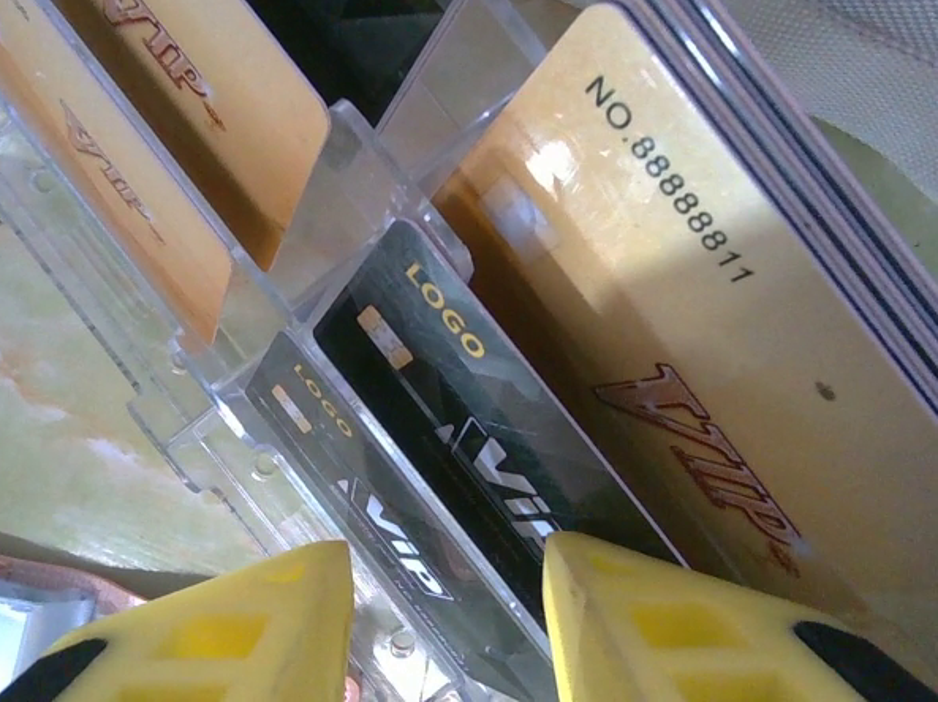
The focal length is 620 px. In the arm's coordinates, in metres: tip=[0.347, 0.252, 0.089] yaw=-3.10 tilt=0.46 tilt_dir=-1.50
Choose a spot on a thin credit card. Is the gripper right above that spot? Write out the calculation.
Thin credit card: at (451, 389)
Where the gripper would land: (448, 543)
Offset right in the image ≈ 0.002 m
Offset up in the image ≈ 0.027 m
Image right, in the arm's axes = (cos(yaw), sin(yaw)) = (cos(-3.10), sin(-3.10)) = (-0.999, -0.042)
Image up, in the arm's axes = (-sin(yaw), cos(yaw)) = (0.042, -0.999)
Move = offset right * image right + offset up * image up = 0.002 * (-0.999, -0.042) + 0.027 * (0.042, -0.999) = (-0.001, -0.027) m
Target = tip + move = (0.347, 0.252) + (-0.001, -0.027) = (0.346, 0.225) m
Length of the move = sqrt((-0.001)^2 + (-0.027)^2) = 0.027 m
Lined up (within 0.02 m)? 0.027 >= 0.02, so no
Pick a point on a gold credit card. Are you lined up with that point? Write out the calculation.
Gold credit card: at (641, 267)
Where the gripper would land: (448, 543)
Offset right in the image ≈ 0.023 m
Offset up in the image ≈ 0.041 m
Image right, in the arm's axes = (cos(yaw), sin(yaw)) = (cos(-3.10), sin(-3.10)) = (-0.999, -0.042)
Image up, in the arm's axes = (-sin(yaw), cos(yaw)) = (0.042, -0.999)
Move = offset right * image right + offset up * image up = 0.023 * (-0.999, -0.042) + 0.041 * (0.042, -0.999) = (-0.021, -0.042) m
Target = tip + move = (0.347, 0.252) + (-0.021, -0.042) = (0.326, 0.210) m
Length of the move = sqrt((-0.021)^2 + (-0.042)^2) = 0.047 m
Lined up (within 0.02 m)? 0.047 >= 0.02, so no
